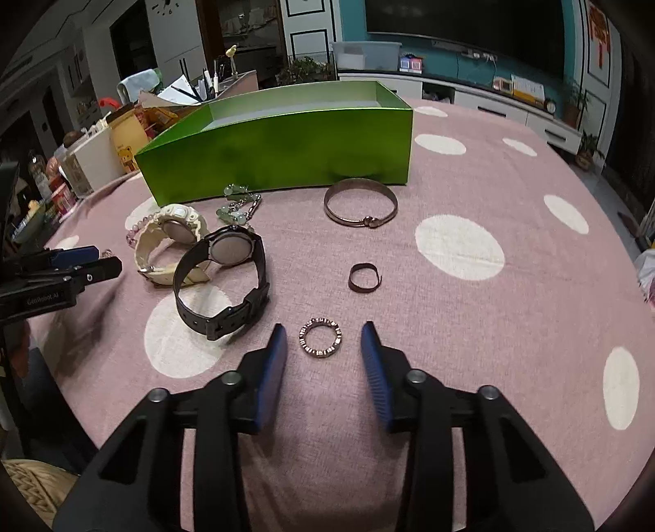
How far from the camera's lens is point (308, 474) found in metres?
0.08

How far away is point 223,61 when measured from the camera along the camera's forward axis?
0.44 meters

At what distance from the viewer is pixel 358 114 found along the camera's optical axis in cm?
17.1

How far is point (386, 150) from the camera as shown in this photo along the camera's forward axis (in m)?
0.19

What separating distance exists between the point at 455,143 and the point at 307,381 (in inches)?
13.77

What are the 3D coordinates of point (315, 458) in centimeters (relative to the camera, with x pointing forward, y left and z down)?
(8.9, 0.4, 8.7)

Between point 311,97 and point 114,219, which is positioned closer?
point 114,219

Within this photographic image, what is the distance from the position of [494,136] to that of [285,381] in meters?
0.47

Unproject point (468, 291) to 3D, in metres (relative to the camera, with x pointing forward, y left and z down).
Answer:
(0.139, -0.090, 0.016)

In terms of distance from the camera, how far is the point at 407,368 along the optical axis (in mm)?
85

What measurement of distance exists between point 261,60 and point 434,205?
12.788ft

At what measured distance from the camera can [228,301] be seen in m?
0.15

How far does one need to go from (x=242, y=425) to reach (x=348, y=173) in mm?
206

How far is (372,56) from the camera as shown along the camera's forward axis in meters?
1.28

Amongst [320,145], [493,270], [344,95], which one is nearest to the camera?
[493,270]

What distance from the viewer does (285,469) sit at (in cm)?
8.5

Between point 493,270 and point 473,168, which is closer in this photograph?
point 493,270

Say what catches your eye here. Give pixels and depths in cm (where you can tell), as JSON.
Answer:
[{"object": "studded ring", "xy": [320, 338]}, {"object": "black watch", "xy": [223, 278], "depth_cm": 16.4}, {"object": "bangle", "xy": [360, 203]}, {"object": "dark ring", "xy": [363, 277]}]
